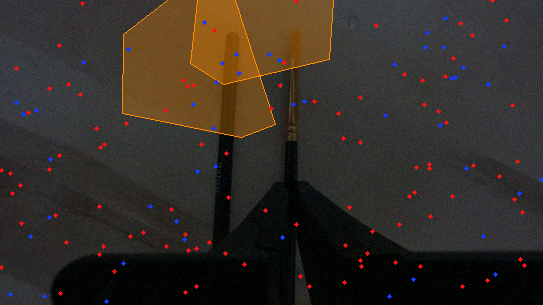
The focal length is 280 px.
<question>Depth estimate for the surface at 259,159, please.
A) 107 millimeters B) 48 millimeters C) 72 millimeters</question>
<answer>A</answer>
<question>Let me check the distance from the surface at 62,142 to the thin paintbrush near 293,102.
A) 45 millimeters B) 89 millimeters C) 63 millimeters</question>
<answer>B</answer>
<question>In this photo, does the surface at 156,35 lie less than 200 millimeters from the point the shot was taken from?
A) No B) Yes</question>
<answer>B</answer>
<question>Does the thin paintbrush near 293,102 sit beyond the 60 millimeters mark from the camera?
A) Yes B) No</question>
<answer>A</answer>
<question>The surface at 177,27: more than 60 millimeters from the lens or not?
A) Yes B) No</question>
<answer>A</answer>
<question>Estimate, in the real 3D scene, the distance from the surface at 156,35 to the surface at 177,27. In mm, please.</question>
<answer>8 millimeters</answer>
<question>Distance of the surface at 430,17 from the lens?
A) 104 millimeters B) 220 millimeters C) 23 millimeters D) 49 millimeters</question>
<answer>A</answer>
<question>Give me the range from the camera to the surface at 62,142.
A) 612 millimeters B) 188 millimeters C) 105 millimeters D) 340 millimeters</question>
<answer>C</answer>
